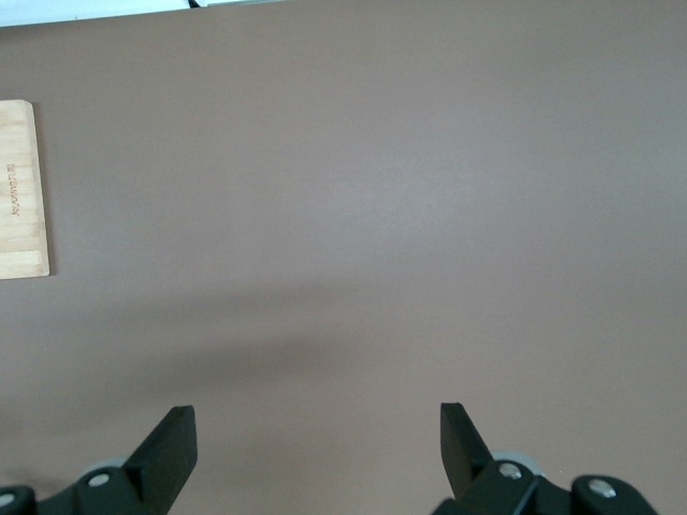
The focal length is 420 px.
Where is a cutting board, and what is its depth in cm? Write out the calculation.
Pixel: (23, 217)
Edge pixels: (24, 101), (24, 277)
Size in pixels = 277 − 101 = 176 px
Physical size ≈ 23.9 cm
Depth = focal length × physical size ÷ size in pixels = 420 × 23.9 ÷ 176 = 57.0 cm
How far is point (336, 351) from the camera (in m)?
0.583
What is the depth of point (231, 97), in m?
0.566
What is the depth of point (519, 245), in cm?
57.5
